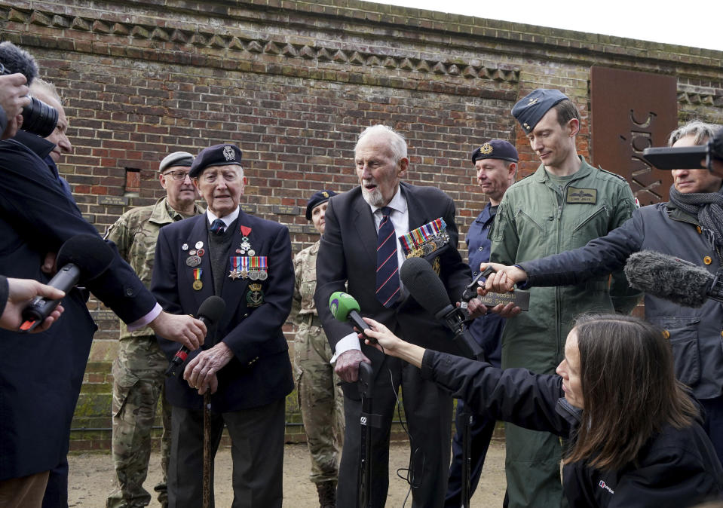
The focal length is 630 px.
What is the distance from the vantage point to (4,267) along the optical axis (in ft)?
7.02

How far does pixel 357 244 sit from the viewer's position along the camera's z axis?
3273mm

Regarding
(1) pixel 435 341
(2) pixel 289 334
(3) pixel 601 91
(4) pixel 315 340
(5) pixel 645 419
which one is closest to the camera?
(5) pixel 645 419

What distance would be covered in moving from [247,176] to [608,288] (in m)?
4.04

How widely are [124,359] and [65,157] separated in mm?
2503

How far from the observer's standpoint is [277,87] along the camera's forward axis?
255 inches

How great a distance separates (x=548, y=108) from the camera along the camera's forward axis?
3350mm

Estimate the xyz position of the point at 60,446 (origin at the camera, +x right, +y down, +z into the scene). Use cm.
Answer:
(-104, 66, 217)

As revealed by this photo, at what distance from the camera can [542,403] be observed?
2.37 m

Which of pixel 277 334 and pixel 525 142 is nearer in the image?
pixel 277 334

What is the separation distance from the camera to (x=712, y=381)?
2678 mm

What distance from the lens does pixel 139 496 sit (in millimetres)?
4156

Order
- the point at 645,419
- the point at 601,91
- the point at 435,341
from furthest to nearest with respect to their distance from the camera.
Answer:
the point at 601,91 > the point at 435,341 > the point at 645,419

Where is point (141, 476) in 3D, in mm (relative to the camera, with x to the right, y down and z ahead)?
(-1474, 1492, 4219)

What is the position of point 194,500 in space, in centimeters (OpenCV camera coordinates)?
(-86, 128, 326)

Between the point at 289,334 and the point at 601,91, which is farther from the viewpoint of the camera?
the point at 601,91

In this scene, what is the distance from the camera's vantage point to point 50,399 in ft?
6.96

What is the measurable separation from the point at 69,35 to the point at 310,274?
3.29 meters

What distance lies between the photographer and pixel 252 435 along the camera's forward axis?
332 centimetres

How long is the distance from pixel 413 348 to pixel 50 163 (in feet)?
5.53

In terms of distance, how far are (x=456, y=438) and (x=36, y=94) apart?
3.36 meters

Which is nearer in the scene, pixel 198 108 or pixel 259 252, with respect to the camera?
pixel 259 252

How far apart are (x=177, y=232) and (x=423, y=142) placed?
386 cm
